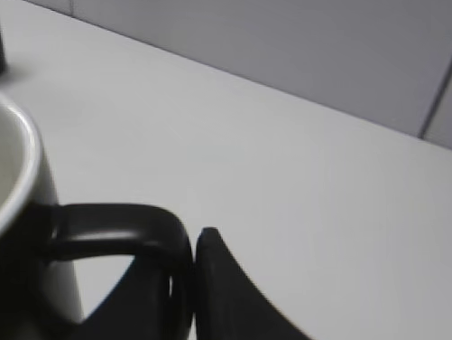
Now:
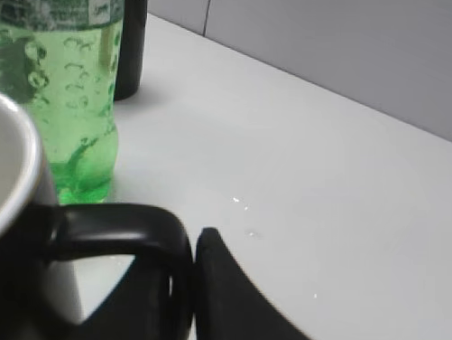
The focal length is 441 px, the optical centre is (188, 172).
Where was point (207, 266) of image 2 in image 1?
on the gripper
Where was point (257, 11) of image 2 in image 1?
out of view
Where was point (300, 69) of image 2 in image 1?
[149, 40]
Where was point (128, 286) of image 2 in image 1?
on the gripper
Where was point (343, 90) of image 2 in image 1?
[182, 53]
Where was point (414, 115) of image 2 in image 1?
[230, 65]
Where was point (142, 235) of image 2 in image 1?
moved
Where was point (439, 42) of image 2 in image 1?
[232, 7]
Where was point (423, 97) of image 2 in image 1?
[232, 51]
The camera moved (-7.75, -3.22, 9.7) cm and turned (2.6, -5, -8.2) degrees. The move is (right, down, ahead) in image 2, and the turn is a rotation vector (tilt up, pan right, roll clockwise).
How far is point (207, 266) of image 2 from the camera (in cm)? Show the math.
Match in image 1: it moves with the camera, so can't triangulate
Depth by eye ≈ 9.6 cm
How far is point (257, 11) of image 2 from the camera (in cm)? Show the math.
Match in image 1: out of view, so can't triangulate
Depth by eye ≈ 38.9 cm
